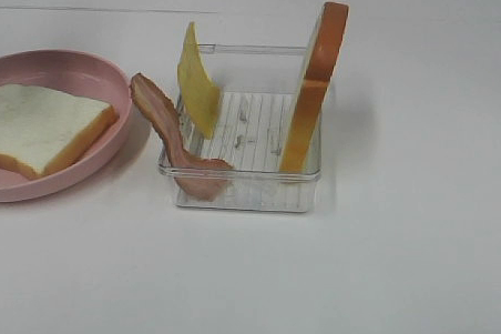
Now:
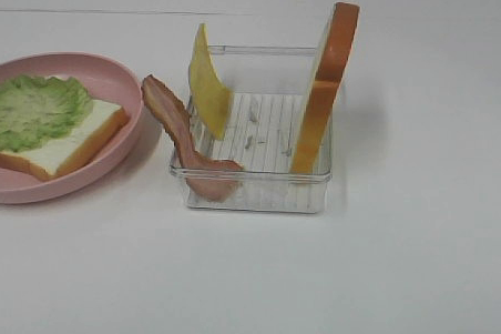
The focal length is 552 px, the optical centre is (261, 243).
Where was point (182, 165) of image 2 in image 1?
[171, 164]
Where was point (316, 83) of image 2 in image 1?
[305, 82]
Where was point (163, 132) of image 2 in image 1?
[152, 131]
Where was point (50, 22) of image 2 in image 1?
[38, 20]
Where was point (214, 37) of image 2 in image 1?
[204, 36]
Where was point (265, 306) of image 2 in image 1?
[254, 305]
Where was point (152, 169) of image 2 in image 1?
[141, 168]
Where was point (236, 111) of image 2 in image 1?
[226, 110]
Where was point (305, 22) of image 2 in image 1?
[295, 22]
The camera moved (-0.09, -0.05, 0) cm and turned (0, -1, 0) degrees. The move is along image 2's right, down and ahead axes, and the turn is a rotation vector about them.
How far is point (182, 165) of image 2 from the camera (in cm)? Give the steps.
Match in image 1: (171, 164)
Lens distortion: small
Corrected for the turn = (171, 164) rotated by (0, 1, 0) degrees = (181, 164)
Disparity in x = 181 - 182 = -1 px, too small to triangulate
Depth by eye ~ 45.8 cm
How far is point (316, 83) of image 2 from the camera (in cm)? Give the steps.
Match in image 1: (305, 82)
Lens distortion: small
Corrected for the turn = (305, 82) rotated by (0, 1, 0) degrees = (315, 82)
Disparity in x = 315 - 316 = -1 px, too small to triangulate
Depth by eye ~ 42.4 cm
